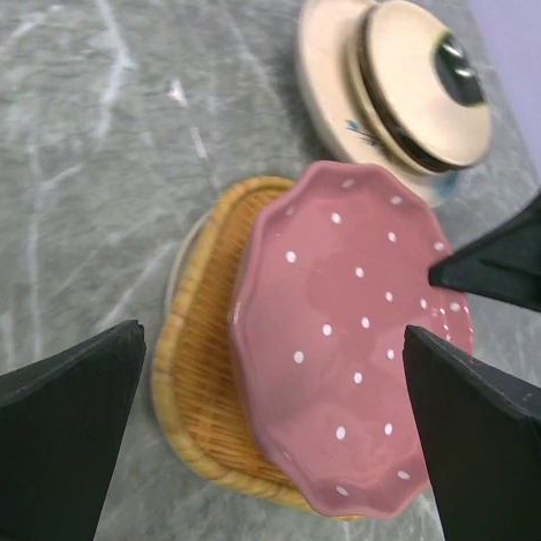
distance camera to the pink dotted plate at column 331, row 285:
24.9 centimetres
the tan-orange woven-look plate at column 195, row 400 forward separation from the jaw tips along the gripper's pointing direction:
2.0 centimetres
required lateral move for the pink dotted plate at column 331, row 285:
right
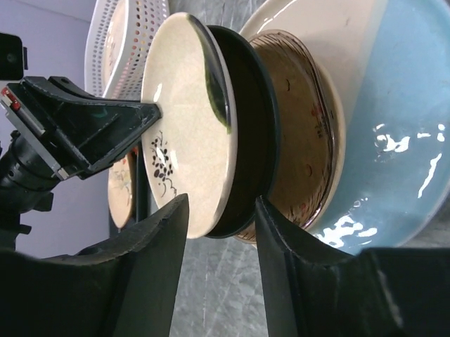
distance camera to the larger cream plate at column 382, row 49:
15.6 centimetres
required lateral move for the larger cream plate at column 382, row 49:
right
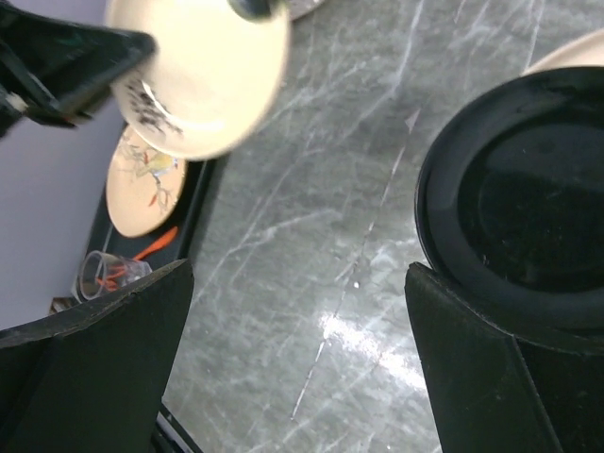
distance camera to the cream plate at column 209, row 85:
26.0 centimetres
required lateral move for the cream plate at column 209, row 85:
left
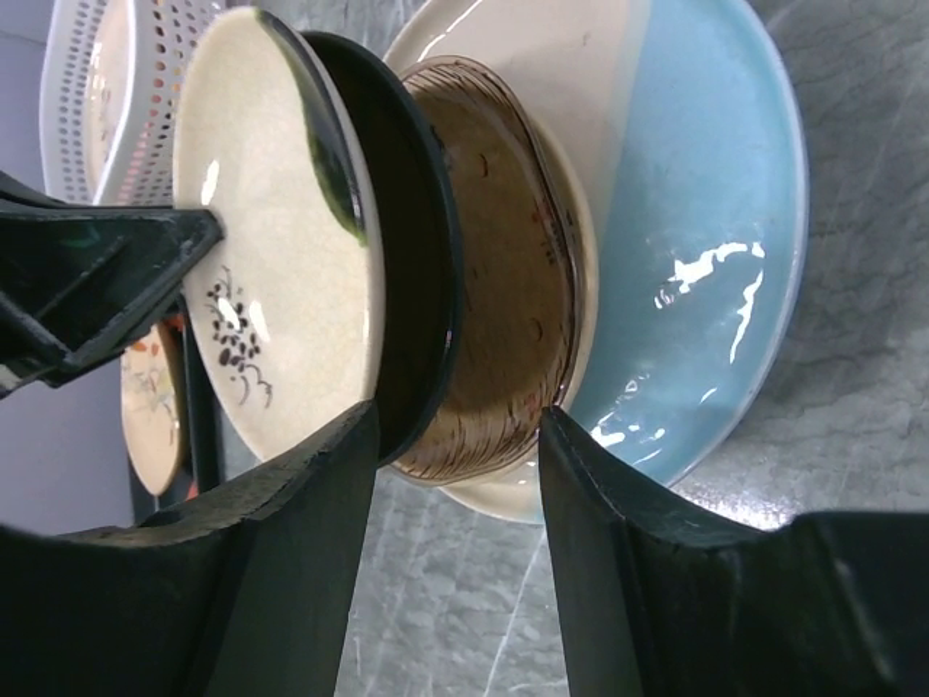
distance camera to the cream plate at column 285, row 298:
21.2 centimetres
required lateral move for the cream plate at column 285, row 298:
left
